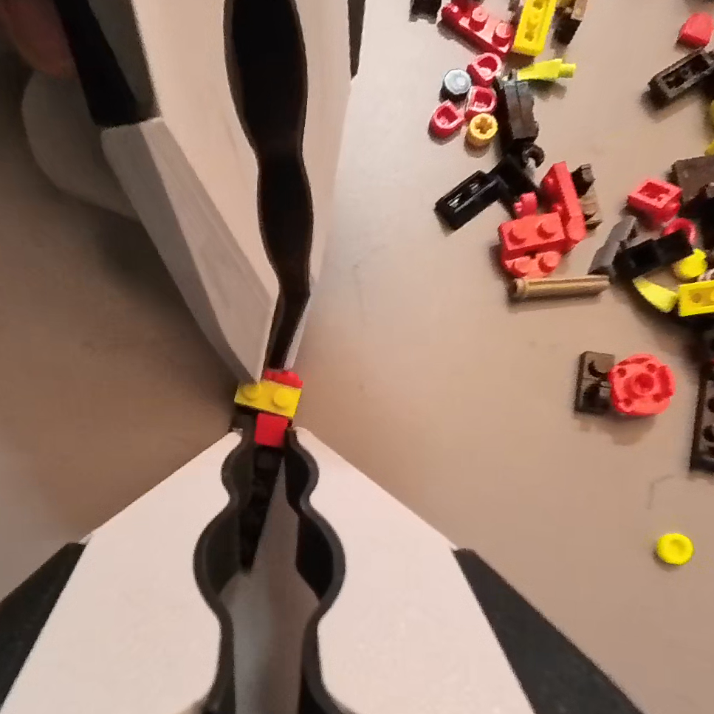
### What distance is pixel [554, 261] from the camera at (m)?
0.179m

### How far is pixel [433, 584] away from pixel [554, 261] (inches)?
4.6in

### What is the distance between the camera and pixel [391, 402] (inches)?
6.6in

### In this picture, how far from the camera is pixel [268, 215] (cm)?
14.4cm

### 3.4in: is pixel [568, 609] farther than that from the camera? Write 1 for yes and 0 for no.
1

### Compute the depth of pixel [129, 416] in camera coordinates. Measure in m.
0.156m

